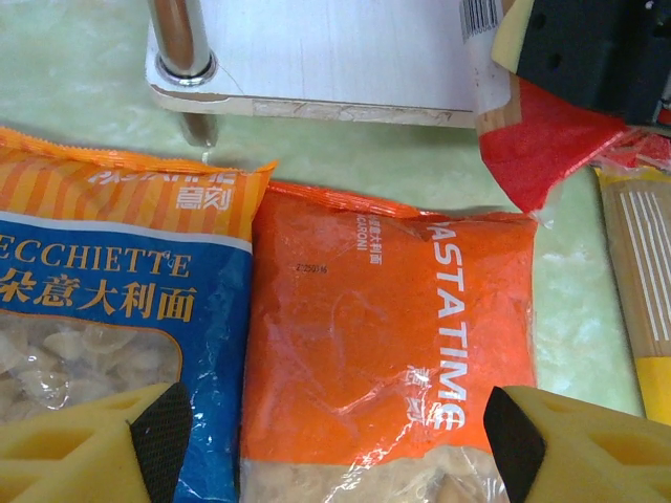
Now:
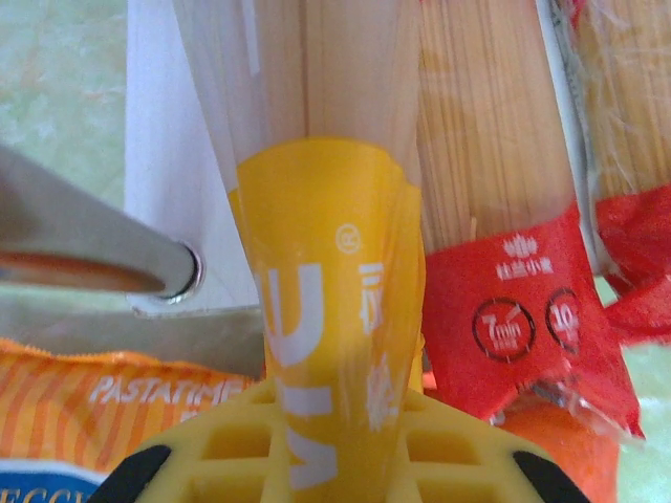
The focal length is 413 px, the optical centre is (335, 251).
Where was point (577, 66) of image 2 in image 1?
out of view
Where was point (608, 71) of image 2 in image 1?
out of view
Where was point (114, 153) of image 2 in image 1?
[120, 25]
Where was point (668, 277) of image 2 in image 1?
hidden
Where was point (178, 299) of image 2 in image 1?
[192, 82]
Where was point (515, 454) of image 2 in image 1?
on the gripper
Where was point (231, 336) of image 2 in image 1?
hidden
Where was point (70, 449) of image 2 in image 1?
[70, 207]
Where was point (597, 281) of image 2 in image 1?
hidden
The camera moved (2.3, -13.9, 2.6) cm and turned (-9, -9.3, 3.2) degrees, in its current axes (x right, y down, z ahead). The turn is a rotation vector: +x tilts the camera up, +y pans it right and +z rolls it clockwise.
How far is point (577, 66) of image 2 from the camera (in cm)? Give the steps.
Same point in image 1: out of view, so can't triangulate
Depth ≈ 18.8 cm
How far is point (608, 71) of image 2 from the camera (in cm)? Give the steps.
Same point in image 1: out of view, so can't triangulate
Depth ≈ 17.7 cm
